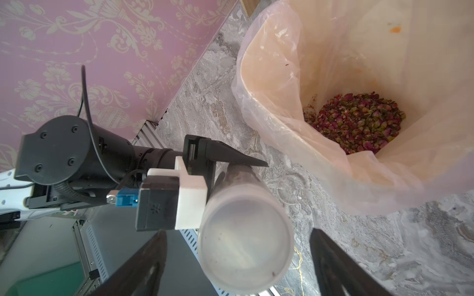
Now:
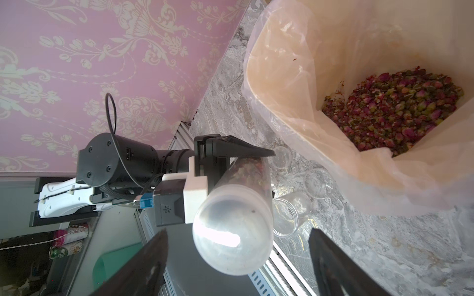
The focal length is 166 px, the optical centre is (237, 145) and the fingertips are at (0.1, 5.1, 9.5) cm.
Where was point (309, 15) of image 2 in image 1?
[300, 27]
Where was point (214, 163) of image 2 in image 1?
[205, 165]
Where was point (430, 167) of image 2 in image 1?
[409, 167]
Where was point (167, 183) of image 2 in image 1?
[156, 178]
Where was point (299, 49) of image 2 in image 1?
[290, 56]
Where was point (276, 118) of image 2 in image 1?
[271, 117]
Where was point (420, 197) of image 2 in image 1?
[405, 194]
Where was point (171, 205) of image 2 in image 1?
[161, 204]
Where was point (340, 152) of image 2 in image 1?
[334, 152]
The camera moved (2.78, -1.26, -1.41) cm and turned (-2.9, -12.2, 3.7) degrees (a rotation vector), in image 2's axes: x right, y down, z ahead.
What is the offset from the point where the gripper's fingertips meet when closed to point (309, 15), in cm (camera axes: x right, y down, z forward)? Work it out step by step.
Match in image 1: (300, 27)
Lens distortion: small
With the camera's turn undone = (300, 27) rotated by (2.9, 12.2, -3.7) degrees = (339, -6)
Shift in x = 339 − 309 = 30 px
Pixels from centre = 339 − 237 = 102 px
Depth = (focal length × move right − pixels from centre × move ahead) / shift = (166 × 2.78 − 102 × (-1.41)) / 30 = (461.48 − (-143.82)) / 30 = 605.3 / 30 = 20.2 cm
Right of the camera ≈ 8.7 cm
Down from the camera ≈ -14.7 cm
Offset = (right, down, depth) − fingertips = (8.7, -14.7, 20.2) − (0.1, 5.1, 9.5) = (8.6, -19.8, 10.7) cm
Between the fingers? no
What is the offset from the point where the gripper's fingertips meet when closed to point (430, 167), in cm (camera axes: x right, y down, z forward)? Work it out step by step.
Match in image 1: (409, 167)
Lens distortion: small
With the camera's turn undone = (409, 167) rotated by (2.9, 12.2, -3.7) degrees = (505, 148)
Shift in x = 505 − 430 = 75 px
Pixels from centre = 505 − 237 = 268 px
Depth = (focal length × move right − pixels from centre × move ahead) / shift = (166 × 2.78 − 268 × (-1.41)) / 75 = (461.48 − (-377.88)) / 75 = 839.36 / 75 = 11.2 cm
Right of the camera = (x − centre x) × depth / focal length = (430 − 237) × 11.2 / 166 = 13.0 cm
Down from the camera = (y − centre y) × depth / focal length = (167 − 145) × 11.2 / 166 = 1.5 cm
Offset = (right, down, depth) − fingertips = (13.0, 1.5, 11.2) − (0.1, 5.1, 9.5) = (12.9, -3.6, 1.7) cm
Between the fingers? no
